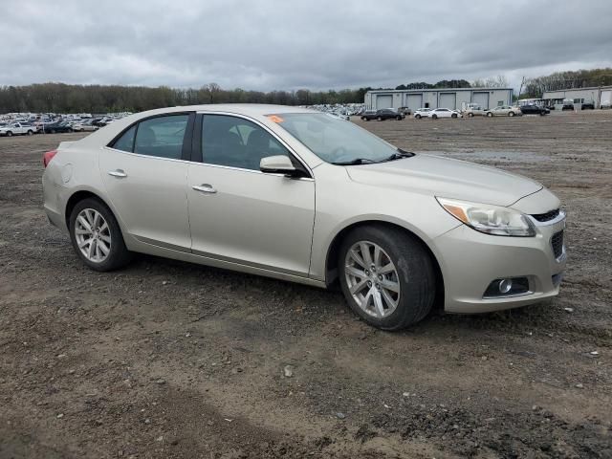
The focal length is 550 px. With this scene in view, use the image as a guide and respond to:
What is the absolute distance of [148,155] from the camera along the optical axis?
5098mm

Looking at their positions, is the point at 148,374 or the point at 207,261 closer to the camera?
the point at 148,374

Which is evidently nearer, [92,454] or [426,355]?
[92,454]

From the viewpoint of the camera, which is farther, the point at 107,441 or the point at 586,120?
the point at 586,120

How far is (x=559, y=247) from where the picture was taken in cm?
398

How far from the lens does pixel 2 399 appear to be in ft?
10.7

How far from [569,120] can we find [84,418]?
50.3 metres

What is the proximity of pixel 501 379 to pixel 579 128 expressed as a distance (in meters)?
32.5

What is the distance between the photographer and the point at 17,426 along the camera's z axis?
2.99 m

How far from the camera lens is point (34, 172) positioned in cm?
1555

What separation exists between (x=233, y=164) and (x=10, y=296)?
7.92 feet

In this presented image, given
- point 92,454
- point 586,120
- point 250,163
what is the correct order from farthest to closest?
point 586,120, point 250,163, point 92,454

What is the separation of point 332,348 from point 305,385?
0.52m

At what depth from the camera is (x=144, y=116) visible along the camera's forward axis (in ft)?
17.6

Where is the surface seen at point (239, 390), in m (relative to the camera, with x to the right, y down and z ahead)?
(-0.40, 0.98, 3.31)

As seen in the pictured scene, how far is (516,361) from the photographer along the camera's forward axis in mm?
3533

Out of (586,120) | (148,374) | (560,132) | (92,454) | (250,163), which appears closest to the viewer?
(92,454)

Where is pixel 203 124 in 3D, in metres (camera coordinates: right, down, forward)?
(-0.92, -0.94, 4.89)

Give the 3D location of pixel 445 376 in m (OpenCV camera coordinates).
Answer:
(0.87, 0.91, 3.40)

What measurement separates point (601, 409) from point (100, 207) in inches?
177

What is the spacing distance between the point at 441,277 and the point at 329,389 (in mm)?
1153

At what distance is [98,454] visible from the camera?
8.98 ft

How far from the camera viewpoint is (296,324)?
4211 millimetres
